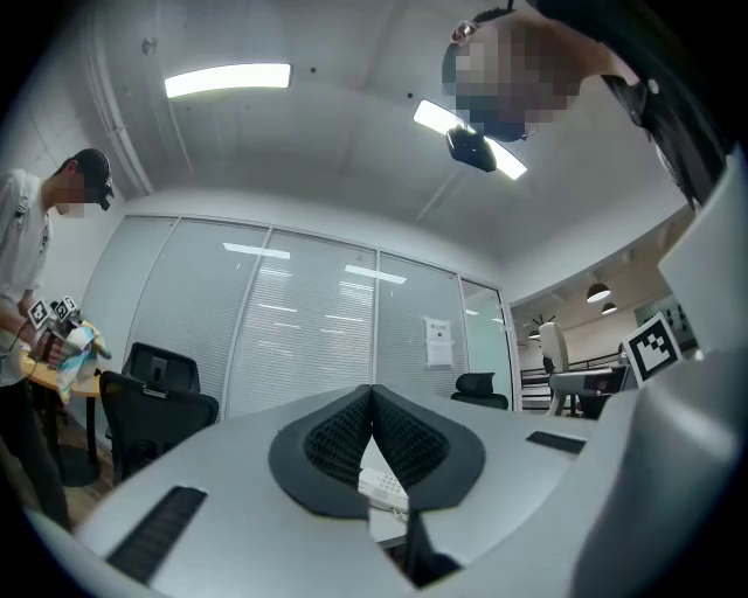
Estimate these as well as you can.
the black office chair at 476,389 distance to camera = 43.2 inches.
